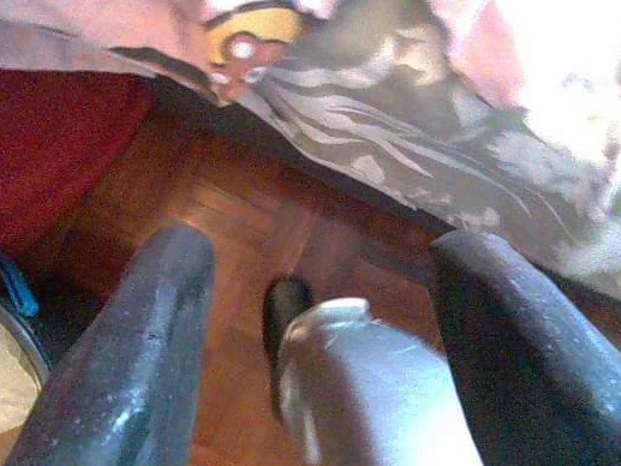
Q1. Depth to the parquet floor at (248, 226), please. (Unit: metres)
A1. Roughly 0.662 m from the viewpoint.

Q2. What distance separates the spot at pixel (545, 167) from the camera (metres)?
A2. Around 0.306 m.

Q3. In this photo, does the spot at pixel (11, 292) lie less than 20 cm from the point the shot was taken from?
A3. no

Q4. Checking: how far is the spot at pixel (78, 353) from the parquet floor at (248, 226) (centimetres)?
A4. It's about 60.5 cm.

